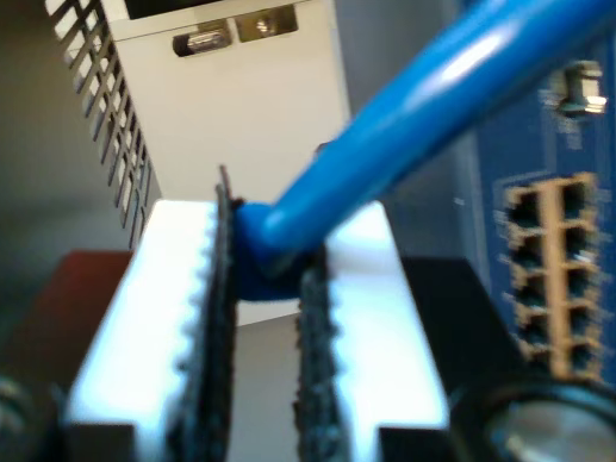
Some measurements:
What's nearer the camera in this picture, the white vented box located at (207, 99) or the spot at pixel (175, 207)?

the spot at pixel (175, 207)

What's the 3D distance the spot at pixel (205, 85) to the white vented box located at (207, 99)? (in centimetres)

about 3.4 cm

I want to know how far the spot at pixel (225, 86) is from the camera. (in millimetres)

about 1712 mm

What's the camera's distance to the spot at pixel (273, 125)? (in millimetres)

about 1746 mm

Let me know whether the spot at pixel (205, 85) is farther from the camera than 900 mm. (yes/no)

yes

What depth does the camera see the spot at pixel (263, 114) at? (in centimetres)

about 173.7 cm

